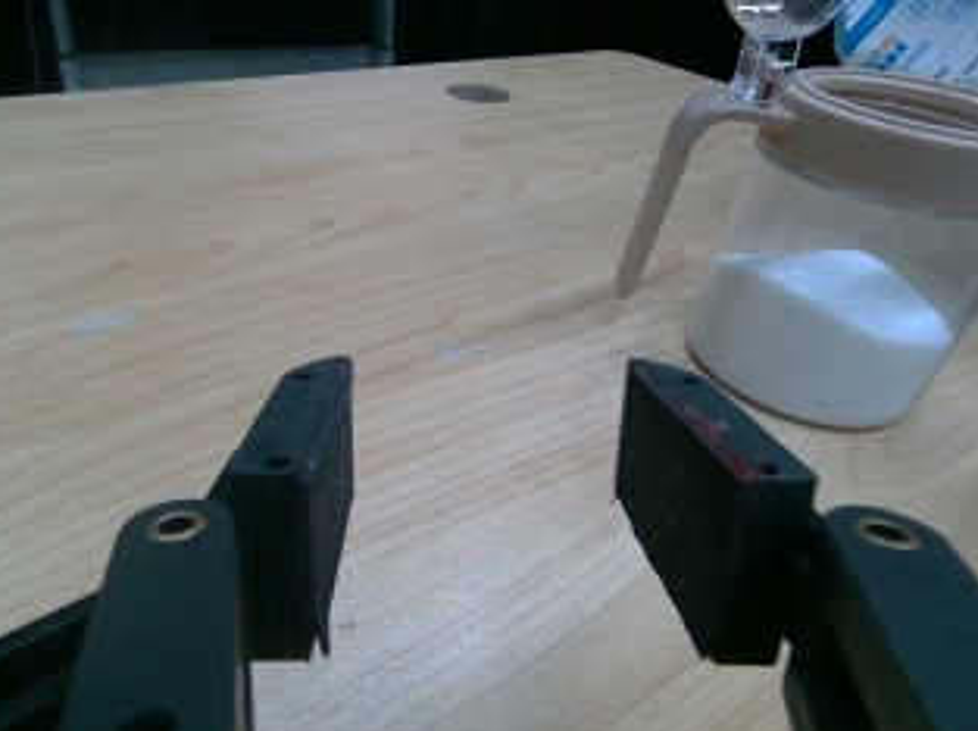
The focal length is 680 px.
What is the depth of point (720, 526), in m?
0.074
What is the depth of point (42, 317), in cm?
23.4
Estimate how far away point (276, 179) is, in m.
0.345
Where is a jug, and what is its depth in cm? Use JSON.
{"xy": [907, 176], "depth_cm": 17.2}
